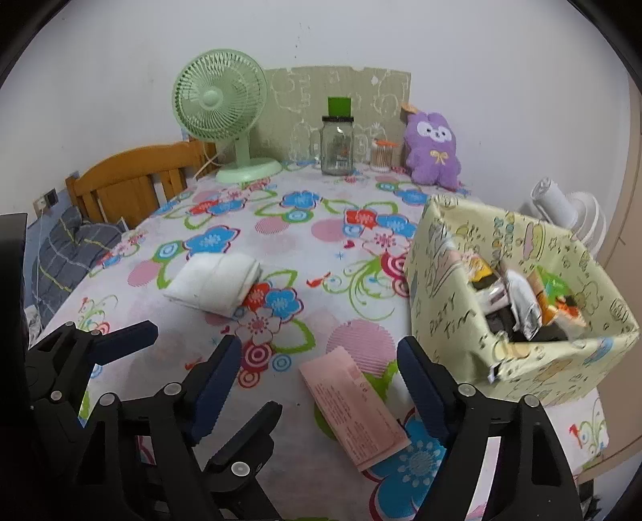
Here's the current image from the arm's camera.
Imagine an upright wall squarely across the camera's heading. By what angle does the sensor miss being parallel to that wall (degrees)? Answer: 37°
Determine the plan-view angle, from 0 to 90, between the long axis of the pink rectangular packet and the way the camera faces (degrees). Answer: 26°
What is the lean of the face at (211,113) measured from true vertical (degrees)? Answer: 15°
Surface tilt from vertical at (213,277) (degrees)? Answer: 85°
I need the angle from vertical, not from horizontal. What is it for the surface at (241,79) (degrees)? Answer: 1°
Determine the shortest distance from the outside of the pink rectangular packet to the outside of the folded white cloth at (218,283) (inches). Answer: 3 inches
